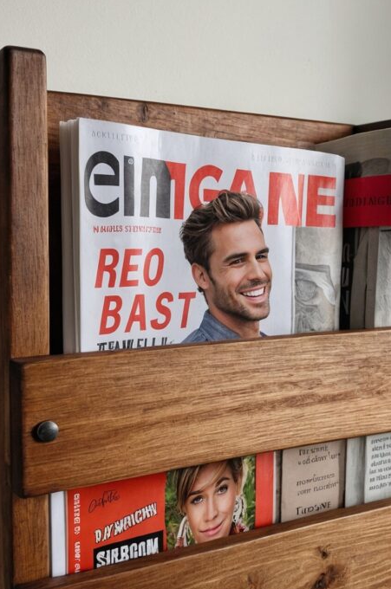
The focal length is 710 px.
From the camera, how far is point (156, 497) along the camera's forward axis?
539 mm

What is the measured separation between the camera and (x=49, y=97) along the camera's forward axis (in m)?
0.55

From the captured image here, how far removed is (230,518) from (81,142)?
317 mm

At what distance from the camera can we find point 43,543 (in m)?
0.49

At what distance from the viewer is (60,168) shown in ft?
1.75

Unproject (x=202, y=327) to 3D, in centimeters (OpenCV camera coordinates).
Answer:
(1, 3, 56)

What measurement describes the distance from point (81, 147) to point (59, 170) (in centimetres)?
7

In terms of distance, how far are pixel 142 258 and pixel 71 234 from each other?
0.06 meters

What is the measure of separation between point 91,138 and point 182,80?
0.22 m

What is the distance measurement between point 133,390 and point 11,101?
0.21 m

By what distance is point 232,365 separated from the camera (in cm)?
53

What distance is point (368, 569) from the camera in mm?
626

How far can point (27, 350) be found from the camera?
473 mm

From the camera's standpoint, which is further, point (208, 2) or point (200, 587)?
point (208, 2)

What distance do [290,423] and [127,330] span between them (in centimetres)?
15

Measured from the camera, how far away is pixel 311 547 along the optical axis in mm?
588

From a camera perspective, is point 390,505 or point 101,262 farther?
point 390,505

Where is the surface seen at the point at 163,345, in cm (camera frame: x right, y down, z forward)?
(-2, 4, 54)

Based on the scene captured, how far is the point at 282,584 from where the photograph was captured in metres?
0.57

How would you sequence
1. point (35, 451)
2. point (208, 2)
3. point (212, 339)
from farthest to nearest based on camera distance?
point (208, 2) > point (212, 339) > point (35, 451)

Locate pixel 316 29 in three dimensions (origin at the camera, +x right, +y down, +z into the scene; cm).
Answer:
(13, -28, 76)

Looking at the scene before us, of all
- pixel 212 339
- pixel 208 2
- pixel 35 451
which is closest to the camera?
pixel 35 451

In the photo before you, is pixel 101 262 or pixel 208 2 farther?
pixel 208 2
